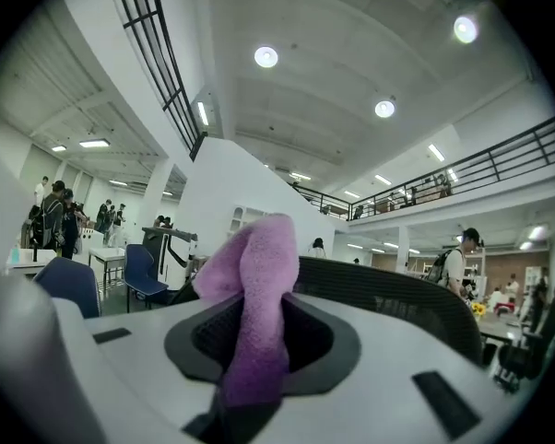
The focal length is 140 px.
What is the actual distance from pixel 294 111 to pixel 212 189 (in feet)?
12.145

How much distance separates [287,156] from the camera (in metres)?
5.868

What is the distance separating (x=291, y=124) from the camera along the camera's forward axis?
14.475 feet

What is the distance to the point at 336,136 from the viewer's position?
4453 mm

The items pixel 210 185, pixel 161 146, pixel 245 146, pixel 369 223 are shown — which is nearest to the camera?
pixel 161 146

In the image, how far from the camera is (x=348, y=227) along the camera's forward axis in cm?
471.9

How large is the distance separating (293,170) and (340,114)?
137.76 inches

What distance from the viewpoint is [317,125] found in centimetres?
423.3

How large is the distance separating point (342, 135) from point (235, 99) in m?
3.847

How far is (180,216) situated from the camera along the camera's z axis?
8.246ft

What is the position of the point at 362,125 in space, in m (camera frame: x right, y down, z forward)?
(2.799, -3.127, 3.672)

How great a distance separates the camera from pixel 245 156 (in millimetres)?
2975

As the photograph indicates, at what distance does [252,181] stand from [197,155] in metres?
1.462

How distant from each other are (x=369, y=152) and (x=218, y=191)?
5019 millimetres

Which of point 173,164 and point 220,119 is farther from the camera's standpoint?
point 220,119

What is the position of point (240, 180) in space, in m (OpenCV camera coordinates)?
(-0.796, -0.909, 2.864)

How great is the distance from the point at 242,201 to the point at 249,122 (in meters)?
3.743

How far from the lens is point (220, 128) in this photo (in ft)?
12.653

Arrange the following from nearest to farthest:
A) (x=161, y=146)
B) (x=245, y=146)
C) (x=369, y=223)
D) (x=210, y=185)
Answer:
(x=161, y=146)
(x=210, y=185)
(x=369, y=223)
(x=245, y=146)

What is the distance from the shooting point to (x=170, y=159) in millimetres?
1892

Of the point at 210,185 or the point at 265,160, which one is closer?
the point at 210,185

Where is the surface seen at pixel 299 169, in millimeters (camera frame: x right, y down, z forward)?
(1082, -2573, 6641)

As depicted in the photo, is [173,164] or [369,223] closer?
[173,164]
